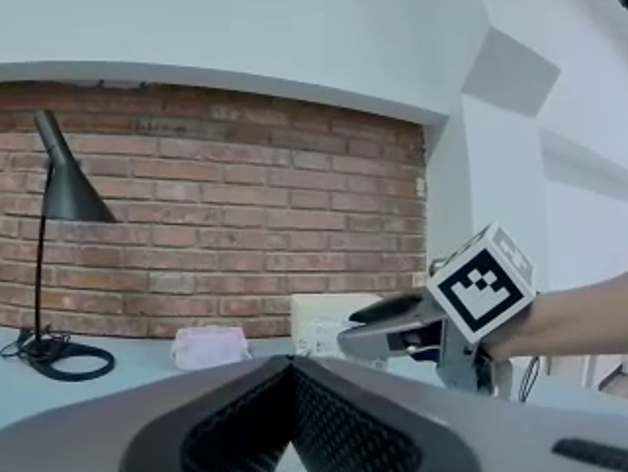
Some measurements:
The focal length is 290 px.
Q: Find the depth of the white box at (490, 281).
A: That's 0.202 m.
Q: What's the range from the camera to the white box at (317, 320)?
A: About 0.574 m from the camera.
